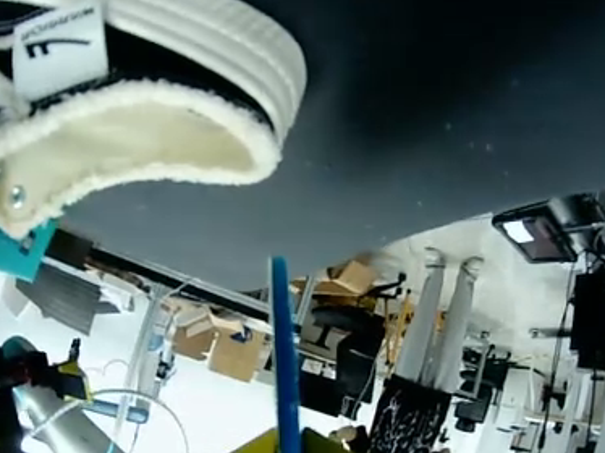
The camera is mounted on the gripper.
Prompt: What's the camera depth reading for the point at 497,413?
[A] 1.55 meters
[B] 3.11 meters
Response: B

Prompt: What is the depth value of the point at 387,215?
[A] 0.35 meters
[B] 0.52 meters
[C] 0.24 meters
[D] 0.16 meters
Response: C

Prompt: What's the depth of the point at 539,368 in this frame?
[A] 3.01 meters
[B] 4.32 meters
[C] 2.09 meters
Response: A

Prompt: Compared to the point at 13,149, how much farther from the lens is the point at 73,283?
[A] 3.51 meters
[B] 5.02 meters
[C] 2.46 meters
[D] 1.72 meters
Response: C

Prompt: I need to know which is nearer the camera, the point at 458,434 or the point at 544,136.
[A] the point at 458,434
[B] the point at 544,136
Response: B

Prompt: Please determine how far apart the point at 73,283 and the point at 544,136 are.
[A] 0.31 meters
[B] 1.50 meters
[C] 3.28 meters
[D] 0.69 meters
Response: C

